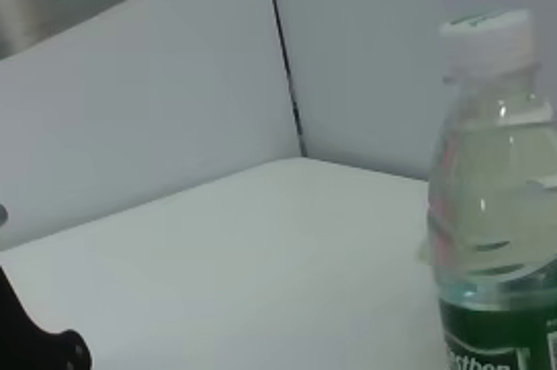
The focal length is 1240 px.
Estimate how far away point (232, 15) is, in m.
1.016
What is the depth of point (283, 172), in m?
1.029
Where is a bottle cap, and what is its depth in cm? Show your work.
Location: (490, 43)
Opposite edges: (447, 52), (532, 38)
Apparent size = √((532 - 447)² + (52 - 38)²) = 86 px
Actual size ≈ 2.8 cm
Depth = focal length × actual size / apparent size = 1240 × 2.8 / 86 = 40.4 cm
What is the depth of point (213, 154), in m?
1.036
